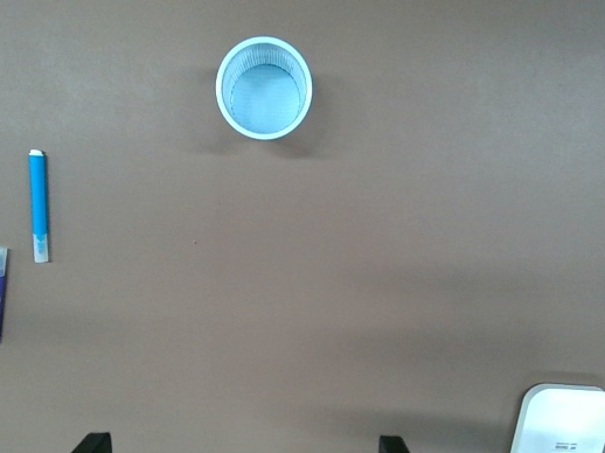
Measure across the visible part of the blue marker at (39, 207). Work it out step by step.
Real size ~ 13.2 cm
Endpoints: (36, 149), (43, 261)
Apparent size = sqrt((43 - 36)**2 + (261 - 149)**2) = 112 px
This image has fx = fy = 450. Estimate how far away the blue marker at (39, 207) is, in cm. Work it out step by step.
Depth = focal length * real size / apparent size = 450 * 13.2 / 112 = 53.0 cm
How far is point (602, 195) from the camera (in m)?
0.540
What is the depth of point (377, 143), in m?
0.523
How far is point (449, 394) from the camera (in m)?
0.607
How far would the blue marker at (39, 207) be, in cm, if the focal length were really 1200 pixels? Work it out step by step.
Depth = focal length * real size / apparent size = 1200 * 13.2 / 112 = 141.4 cm
